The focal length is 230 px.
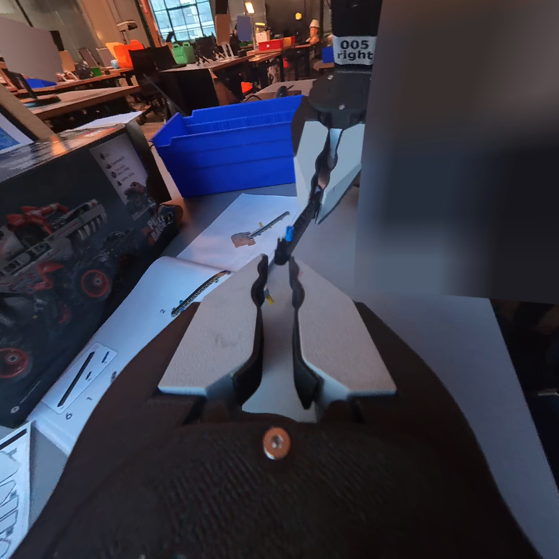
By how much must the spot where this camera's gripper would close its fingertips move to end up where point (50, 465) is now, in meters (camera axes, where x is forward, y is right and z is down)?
(0.011, -0.160, 0.145)

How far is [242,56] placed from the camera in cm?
290.3

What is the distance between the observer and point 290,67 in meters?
4.463

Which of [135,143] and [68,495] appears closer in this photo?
[68,495]

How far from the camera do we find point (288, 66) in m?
4.438

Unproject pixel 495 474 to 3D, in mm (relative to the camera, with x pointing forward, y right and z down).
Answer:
(139, 128, 116)

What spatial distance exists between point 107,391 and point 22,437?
0.207 meters

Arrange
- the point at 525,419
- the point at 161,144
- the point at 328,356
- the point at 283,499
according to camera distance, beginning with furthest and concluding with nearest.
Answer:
1. the point at 161,144
2. the point at 525,419
3. the point at 328,356
4. the point at 283,499

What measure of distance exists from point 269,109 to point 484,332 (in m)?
0.555

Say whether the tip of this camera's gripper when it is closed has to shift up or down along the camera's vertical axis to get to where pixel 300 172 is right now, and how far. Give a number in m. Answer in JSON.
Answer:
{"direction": "up", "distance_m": 0.083}

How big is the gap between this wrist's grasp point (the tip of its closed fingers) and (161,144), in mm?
377

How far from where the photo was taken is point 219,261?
29.8 centimetres

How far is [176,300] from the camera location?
0.248m

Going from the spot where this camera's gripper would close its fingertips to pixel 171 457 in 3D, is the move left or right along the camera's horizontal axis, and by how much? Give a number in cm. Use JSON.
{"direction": "left", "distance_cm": 2.2}

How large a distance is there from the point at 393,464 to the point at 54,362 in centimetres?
27.2

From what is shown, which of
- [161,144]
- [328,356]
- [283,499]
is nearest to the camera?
[283,499]

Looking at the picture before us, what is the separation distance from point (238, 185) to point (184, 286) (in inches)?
10.09

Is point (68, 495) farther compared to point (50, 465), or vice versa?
point (50, 465)

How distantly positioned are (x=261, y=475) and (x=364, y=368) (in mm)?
39

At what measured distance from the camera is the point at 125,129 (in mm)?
258

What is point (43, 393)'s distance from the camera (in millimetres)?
198

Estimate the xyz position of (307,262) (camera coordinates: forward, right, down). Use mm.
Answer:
(284, 33, -21)

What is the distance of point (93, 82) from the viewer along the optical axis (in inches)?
126.85

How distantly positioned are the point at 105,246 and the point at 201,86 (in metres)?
3.138

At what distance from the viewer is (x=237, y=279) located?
10.8 centimetres

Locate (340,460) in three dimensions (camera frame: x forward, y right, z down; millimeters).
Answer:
(47, 12, 36)
